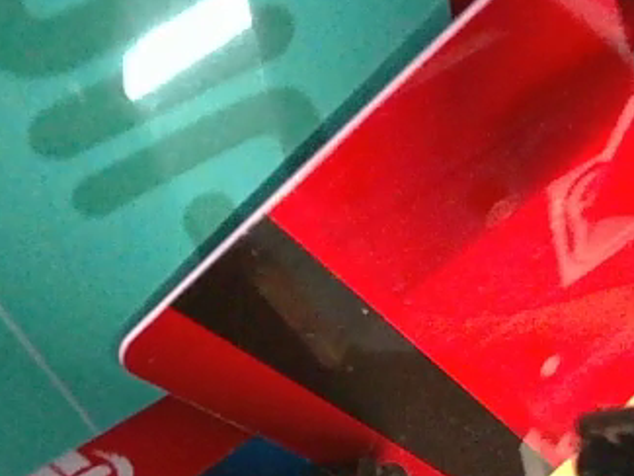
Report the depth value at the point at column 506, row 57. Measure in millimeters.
68mm.

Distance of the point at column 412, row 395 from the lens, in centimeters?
9cm.

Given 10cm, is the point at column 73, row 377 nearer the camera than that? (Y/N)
Y.

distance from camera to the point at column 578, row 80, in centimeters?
7cm.

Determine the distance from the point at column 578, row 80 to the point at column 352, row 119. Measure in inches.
1in.

